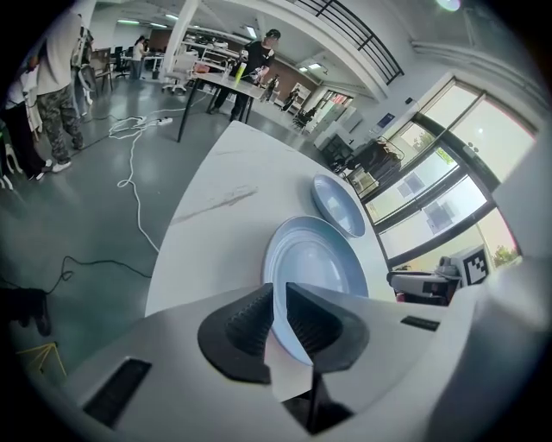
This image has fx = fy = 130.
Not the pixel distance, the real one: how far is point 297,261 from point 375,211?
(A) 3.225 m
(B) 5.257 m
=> A
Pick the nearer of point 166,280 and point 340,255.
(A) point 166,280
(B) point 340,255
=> A
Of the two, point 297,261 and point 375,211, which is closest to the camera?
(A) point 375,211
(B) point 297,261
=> B
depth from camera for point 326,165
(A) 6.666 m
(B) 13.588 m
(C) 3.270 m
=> C
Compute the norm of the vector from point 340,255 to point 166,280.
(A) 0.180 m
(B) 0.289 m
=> B
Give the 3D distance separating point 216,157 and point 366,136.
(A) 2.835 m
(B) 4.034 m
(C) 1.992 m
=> B
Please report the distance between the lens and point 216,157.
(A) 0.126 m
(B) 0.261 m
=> B
